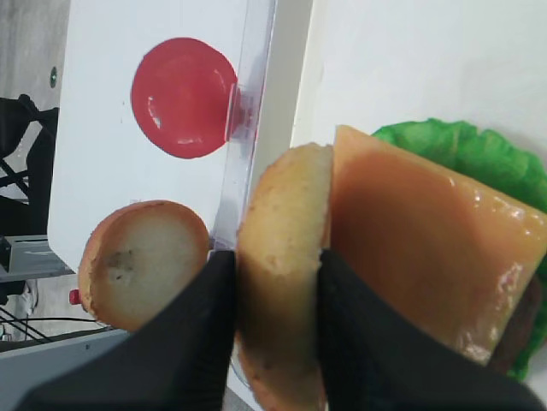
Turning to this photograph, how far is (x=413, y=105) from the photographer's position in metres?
0.221

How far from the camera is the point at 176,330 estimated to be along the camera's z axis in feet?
0.251

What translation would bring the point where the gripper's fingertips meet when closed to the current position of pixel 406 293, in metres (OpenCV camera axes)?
(0.050, 0.014, 0.038)

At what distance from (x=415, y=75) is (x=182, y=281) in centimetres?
20.9

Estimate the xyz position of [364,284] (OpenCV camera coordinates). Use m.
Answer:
(0.020, 0.021, 0.096)

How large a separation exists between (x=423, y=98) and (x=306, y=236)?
0.488ft

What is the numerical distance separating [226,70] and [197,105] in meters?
0.036

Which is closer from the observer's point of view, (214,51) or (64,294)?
(214,51)

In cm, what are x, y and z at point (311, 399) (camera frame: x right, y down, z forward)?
(0.9, 5.1, 10.3)

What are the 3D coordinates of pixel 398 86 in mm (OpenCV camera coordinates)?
(67, -57, 227)

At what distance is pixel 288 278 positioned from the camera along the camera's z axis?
0.314 ft

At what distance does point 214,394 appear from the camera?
8.8cm

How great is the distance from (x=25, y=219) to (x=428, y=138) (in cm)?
218.0

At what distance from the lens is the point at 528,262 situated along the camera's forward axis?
133 mm

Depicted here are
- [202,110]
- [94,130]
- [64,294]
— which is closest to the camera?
[202,110]

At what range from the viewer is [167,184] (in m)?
0.398

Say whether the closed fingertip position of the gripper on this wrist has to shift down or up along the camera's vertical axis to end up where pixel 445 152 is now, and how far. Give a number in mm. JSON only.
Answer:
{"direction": "up", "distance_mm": 42}

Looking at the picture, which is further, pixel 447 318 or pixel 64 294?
pixel 64 294

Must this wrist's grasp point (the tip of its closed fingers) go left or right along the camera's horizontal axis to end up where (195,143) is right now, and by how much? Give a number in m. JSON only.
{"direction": "left", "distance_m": 0.055}

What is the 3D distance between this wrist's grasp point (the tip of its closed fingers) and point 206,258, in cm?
20.6

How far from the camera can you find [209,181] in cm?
35.1

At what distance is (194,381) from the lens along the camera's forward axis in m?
0.064

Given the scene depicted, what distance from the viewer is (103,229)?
26.9 centimetres

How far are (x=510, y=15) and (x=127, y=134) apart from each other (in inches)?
14.98

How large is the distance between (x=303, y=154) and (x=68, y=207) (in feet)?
1.766

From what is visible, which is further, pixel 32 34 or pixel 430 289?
pixel 32 34

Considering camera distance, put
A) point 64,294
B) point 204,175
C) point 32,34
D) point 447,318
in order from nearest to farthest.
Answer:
point 447,318
point 204,175
point 64,294
point 32,34
